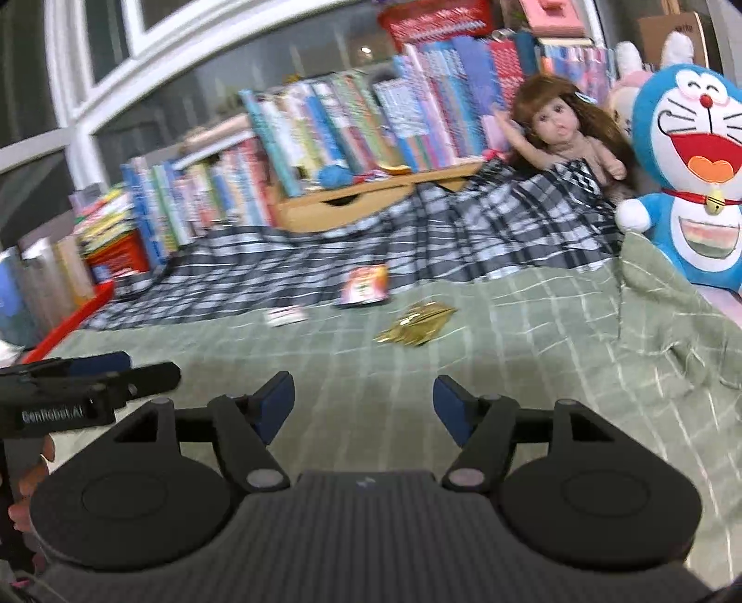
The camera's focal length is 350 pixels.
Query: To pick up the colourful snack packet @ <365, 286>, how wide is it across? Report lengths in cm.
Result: 5.2 centimeters
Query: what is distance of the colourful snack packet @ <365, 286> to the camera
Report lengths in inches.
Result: 14.6 inches
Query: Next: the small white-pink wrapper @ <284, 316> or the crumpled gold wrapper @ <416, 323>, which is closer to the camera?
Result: the crumpled gold wrapper
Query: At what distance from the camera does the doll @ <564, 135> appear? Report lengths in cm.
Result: 37.8 centimeters
